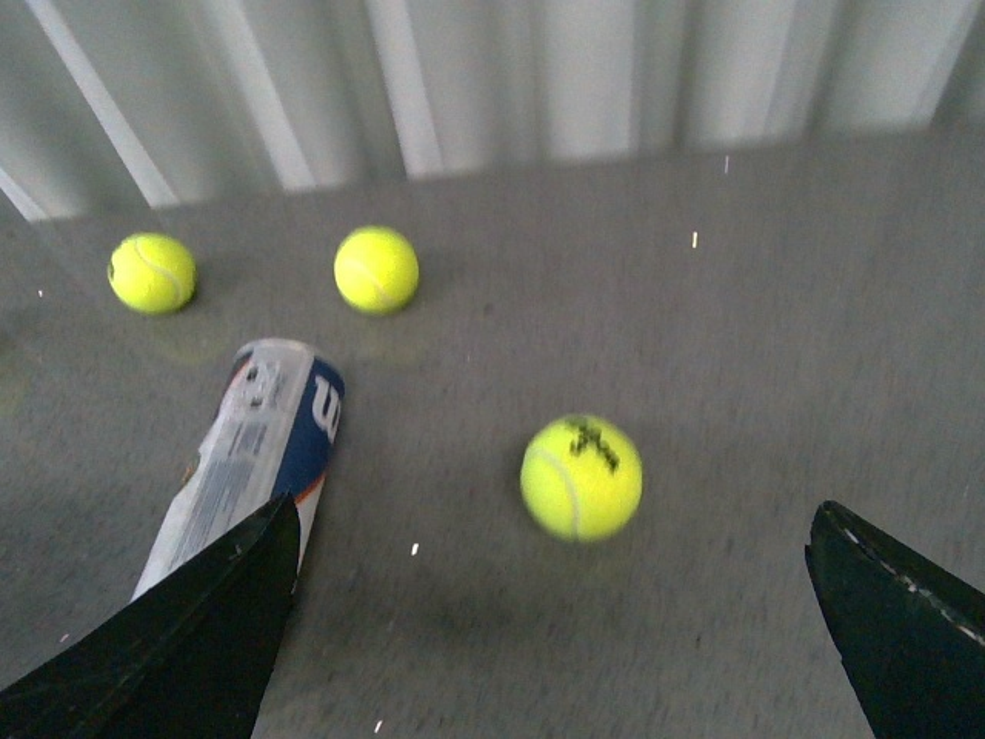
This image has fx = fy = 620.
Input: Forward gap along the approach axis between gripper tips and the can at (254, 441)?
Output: 205mm
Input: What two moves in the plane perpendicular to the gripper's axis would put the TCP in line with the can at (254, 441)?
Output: left by 144mm / down by 135mm
